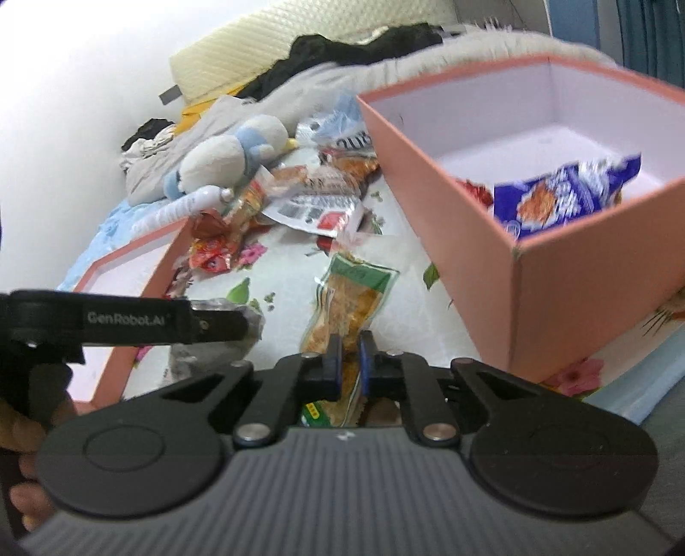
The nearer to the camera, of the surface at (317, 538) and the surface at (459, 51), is the surface at (317, 538).
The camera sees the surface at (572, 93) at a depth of 310 millimeters.
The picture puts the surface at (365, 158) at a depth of 423 millimeters.
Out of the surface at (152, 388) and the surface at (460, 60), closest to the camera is the surface at (152, 388).
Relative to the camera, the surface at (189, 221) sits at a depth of 474 millimeters.
